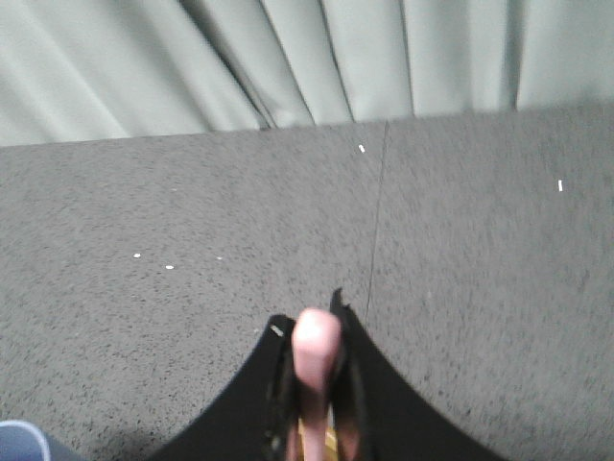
nearer the camera? pixel x=46, y=36 or pixel x=586, y=407
Tell me briefly. Pixel x=586, y=407, it seems.
Range to pixel x=490, y=438? Tell me briefly. It's about 315 mm away.
For this image, determine the depth of pixel x=609, y=241. Tell me briefly. Close to 389 mm.
Using depth, how far is pixel x=586, y=407 from pixel x=206, y=331? Tell me briefly. Straight line: 294 mm.
